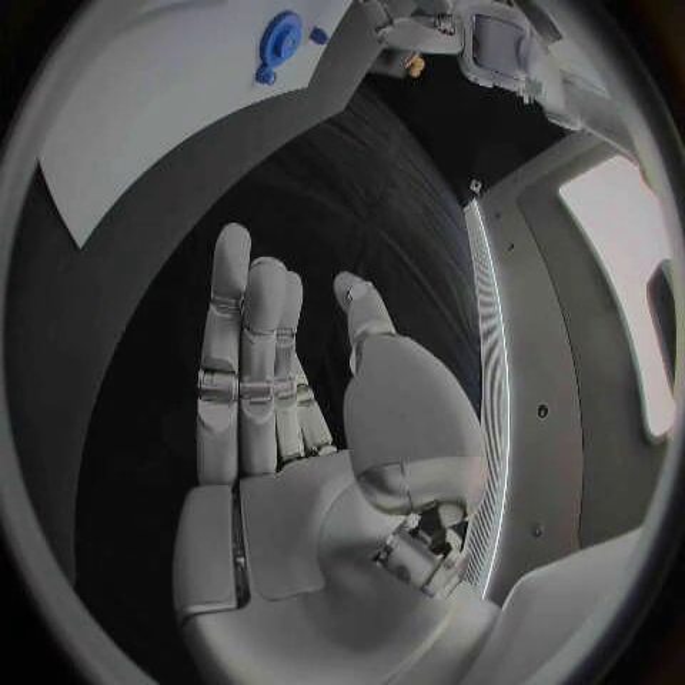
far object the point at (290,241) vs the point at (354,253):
The point at (354,253)
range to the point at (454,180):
211.4 centimeters
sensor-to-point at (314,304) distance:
60.6 centimeters
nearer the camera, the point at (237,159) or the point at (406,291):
The point at (237,159)
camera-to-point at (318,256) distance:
65.7 centimeters
